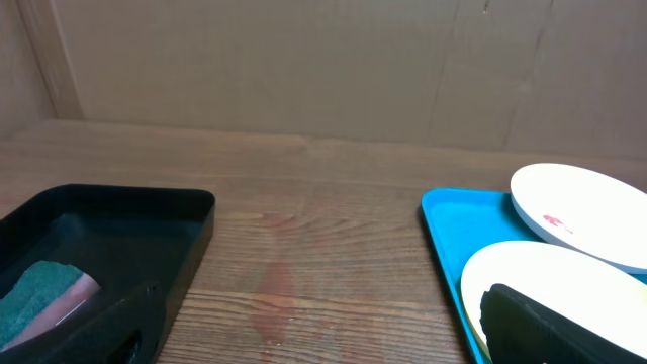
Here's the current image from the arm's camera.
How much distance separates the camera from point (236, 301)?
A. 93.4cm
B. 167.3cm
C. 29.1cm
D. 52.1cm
C. 29.1cm
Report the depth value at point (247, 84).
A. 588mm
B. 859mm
A. 588mm
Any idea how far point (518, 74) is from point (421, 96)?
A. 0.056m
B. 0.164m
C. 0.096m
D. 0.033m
B. 0.164m
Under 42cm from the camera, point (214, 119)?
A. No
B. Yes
A. No
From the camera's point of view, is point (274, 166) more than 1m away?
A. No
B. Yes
A. No
